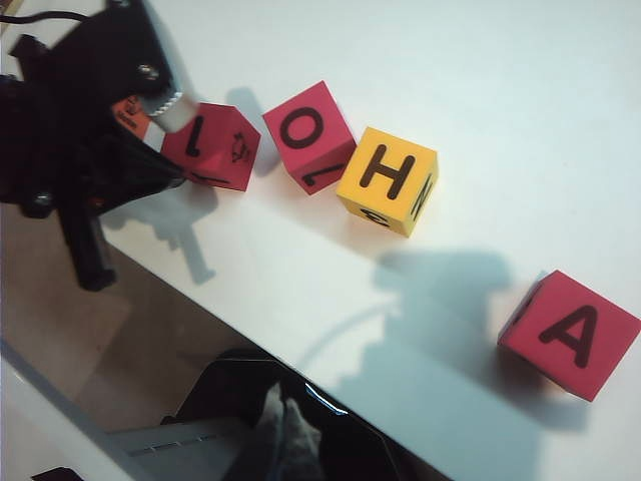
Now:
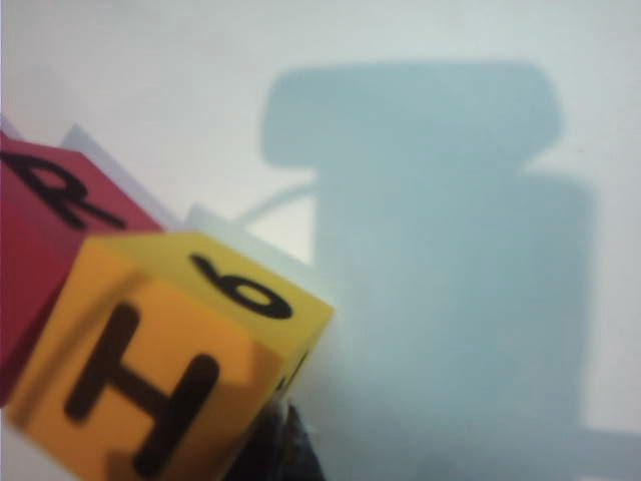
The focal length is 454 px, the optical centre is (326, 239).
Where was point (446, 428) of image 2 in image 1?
[477, 221]
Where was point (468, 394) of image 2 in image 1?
[487, 207]
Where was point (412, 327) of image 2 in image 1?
[465, 181]
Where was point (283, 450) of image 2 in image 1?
on the gripper
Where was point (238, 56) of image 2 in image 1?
[402, 80]
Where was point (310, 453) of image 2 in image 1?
on the gripper
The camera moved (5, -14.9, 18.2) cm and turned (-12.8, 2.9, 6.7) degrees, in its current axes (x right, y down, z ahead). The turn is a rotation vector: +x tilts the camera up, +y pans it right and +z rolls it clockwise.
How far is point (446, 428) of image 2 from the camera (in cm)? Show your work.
In image 1: (477, 221)
Lens distortion: small
Without the rotation = (477, 221) rotated by (12.8, -2.9, -6.7) degrees = (448, 101)
Disparity in y = 101 - 428 = -327 px
Pixels from centre = 101 - 239 = -138 px
Depth = (focal length × move down - pixels from centre × move ahead) / disparity = (454 × (-14.9) - (-138) × 18.2) / (-327) = (-6764.6 - (-2511.6)) / (-327) = -4253 / (-327) = 13.0 cm
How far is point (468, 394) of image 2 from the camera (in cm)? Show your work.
In image 1: (487, 207)
Lens distortion: small
Without the rotation = (487, 207) rotated by (12.8, -2.9, -6.7) degrees = (457, 85)
Disparity in y = 85 - 394 = -309 px
Pixels from centre = 85 - 239 = -154 px
Depth = (focal length × move down - pixels from centre × move ahead) / disparity = (454 × (-14.9) - (-154) × 18.2) / (-309) = (-6764.6 - (-2802.8)) / (-309) = -3961.8 / (-309) = 12.8 cm
